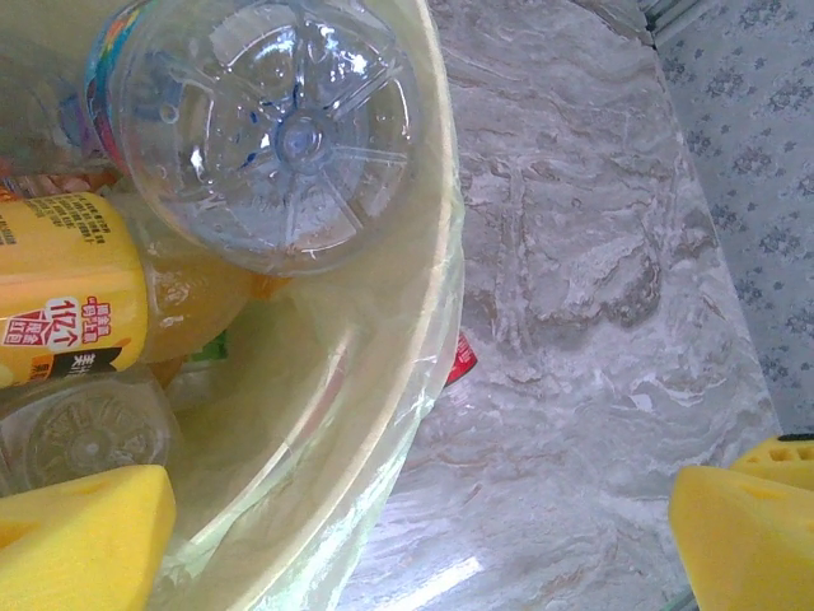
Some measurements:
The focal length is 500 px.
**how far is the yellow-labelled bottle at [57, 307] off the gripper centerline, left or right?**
4.1 inches to the left

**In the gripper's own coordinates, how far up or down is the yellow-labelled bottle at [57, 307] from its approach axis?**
0.4 inches up

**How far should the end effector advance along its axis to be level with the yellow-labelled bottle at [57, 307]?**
about 2.2 inches

